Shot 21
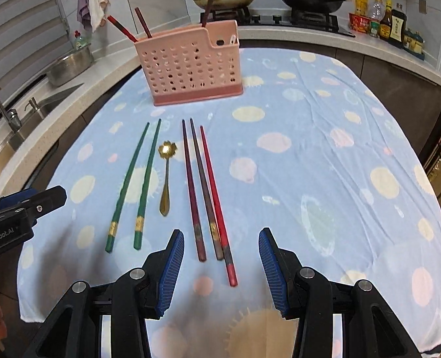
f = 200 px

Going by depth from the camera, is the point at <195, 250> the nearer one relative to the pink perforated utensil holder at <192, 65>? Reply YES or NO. YES
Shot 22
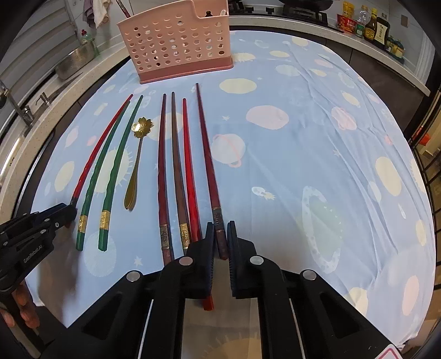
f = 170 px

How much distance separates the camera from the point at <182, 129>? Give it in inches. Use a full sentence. From the viewpoint of this photo, the point at <182, 129> is 7.1 inches away.
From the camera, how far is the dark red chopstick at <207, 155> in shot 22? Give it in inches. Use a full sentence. The dark red chopstick at <207, 155> in shot 22 appears at a camera distance of 6.3 inches.
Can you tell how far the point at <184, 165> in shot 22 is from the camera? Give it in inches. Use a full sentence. From where the picture was taken, the point at <184, 165> in shot 22 is about 6.2 inches away.
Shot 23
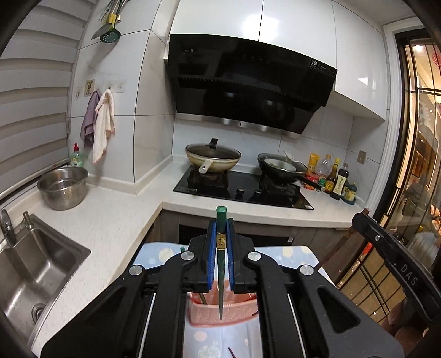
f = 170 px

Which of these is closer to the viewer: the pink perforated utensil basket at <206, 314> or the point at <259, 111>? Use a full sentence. Depth-wise, of the pink perforated utensil basket at <206, 314> and the point at <259, 111>, the nearer is the pink perforated utensil basket at <206, 314>.
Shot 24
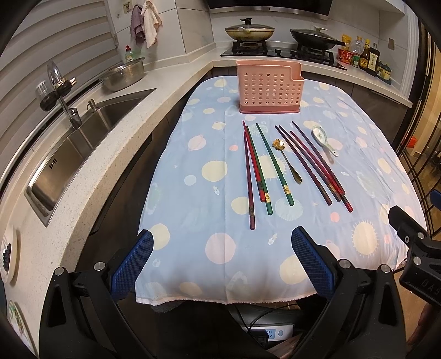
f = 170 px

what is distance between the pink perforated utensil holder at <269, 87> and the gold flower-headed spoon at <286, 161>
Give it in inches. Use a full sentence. The pink perforated utensil holder at <269, 87> and the gold flower-headed spoon at <286, 161> sit about 8.2 inches from each other.
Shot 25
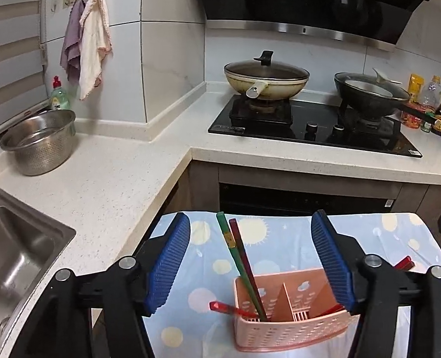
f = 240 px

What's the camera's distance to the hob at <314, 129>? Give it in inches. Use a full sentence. By my estimate, the hob at <314, 129> is 28.0 inches from the camera.
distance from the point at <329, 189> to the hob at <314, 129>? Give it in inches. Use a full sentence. Going straight from the point at <329, 189> to the hob at <314, 129> covers 7.9 inches.
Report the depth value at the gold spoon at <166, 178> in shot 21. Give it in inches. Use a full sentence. The gold spoon at <166, 178> in shot 21 has a depth from the camera of 10.2 inches.
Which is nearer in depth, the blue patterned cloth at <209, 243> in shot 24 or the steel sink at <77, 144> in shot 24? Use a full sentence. In the comparison between the blue patterned cloth at <209, 243> in shot 24 and the steel sink at <77, 144> in shot 24, the closer to the camera is the blue patterned cloth.
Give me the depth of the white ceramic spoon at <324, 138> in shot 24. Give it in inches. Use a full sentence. The distance from the camera to the white ceramic spoon at <324, 138> in shot 24 is 14.0 inches.
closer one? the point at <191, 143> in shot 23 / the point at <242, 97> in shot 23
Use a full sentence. In the depth comparison of the point at <191, 143> in shot 23 and the point at <242, 97> in shot 23, the closer one is the point at <242, 97> in shot 23.
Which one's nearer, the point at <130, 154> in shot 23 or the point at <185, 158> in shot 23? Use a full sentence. For the point at <130, 154> in shot 23 versus the point at <185, 158> in shot 23, closer to the camera is the point at <130, 154> in shot 23.
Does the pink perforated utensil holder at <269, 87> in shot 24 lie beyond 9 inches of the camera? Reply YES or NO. YES
